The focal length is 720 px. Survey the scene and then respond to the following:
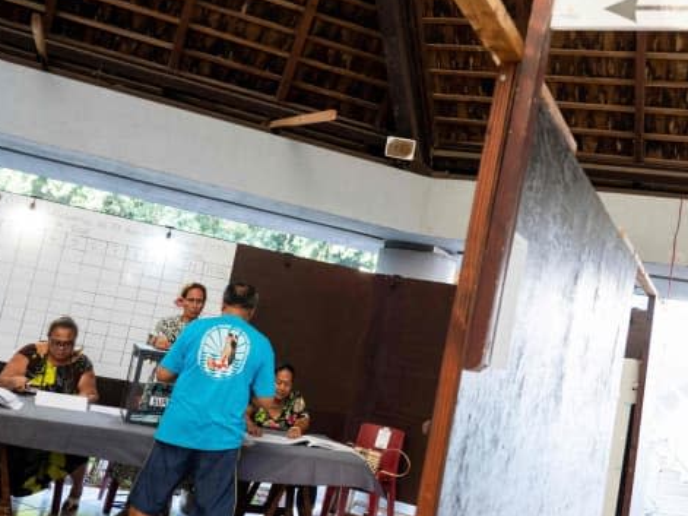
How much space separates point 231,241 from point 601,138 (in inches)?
143

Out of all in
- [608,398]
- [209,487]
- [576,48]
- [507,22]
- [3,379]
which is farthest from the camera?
[576,48]

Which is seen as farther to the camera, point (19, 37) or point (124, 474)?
point (19, 37)

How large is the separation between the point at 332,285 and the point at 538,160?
5.31 m

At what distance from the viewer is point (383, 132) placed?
24.2ft

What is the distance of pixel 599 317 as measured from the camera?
2760mm

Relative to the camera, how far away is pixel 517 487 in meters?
2.07

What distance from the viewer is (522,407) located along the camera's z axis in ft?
6.53

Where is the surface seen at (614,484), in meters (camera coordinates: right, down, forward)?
(1.79, 1.49, 4.68)

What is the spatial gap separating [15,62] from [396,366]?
441 cm

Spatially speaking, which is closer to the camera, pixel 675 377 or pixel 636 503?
pixel 636 503

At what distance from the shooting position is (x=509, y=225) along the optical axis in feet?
5.26

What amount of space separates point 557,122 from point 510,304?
579 millimetres

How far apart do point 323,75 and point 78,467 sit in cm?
415

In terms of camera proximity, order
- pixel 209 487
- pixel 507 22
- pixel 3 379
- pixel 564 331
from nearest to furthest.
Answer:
pixel 507 22
pixel 564 331
pixel 209 487
pixel 3 379

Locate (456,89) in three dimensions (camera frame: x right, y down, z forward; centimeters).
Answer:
(111, -166, 699)

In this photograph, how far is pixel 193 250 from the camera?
22.0 feet

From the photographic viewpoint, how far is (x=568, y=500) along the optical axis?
108 inches

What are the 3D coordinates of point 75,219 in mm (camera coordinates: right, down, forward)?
(-2265, -330, 6364)

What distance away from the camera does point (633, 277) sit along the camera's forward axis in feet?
11.3

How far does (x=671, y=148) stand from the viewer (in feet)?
21.3

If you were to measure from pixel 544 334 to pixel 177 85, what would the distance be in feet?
18.7

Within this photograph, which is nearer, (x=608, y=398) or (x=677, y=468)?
(x=608, y=398)
